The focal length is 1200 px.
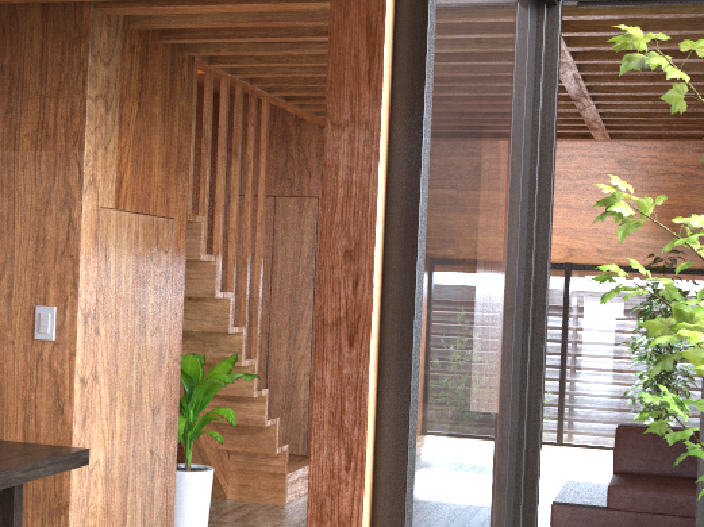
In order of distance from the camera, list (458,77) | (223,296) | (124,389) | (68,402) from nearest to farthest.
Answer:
1. (458,77)
2. (68,402)
3. (124,389)
4. (223,296)

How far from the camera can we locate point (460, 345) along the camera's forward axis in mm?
2877

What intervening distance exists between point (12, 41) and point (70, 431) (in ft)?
4.92

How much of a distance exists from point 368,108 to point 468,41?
34.2 inches

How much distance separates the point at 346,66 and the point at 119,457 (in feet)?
10.3

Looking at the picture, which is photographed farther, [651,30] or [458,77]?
[651,30]

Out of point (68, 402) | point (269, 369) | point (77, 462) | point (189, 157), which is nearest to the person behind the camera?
point (77, 462)

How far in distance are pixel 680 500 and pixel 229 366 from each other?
96.3 inches

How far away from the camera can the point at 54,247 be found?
14.7 feet

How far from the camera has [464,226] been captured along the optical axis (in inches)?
113

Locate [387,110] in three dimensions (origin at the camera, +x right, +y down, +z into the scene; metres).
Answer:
(0.06, -0.26, 2.04)

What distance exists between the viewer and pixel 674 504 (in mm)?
6272

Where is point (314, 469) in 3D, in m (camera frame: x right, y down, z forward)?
(-0.06, 0.35, 2.03)

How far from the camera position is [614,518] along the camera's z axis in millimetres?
6358

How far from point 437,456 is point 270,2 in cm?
218

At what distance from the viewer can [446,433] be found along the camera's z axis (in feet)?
9.05

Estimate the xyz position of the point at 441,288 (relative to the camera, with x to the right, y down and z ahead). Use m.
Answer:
(0.19, 0.06, 2.62)

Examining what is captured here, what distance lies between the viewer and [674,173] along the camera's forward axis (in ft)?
29.5

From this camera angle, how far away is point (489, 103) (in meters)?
3.15

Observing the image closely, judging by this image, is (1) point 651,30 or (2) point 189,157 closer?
(1) point 651,30

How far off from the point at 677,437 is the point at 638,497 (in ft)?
11.0

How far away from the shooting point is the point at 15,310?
178 inches

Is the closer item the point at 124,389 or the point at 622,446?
the point at 124,389
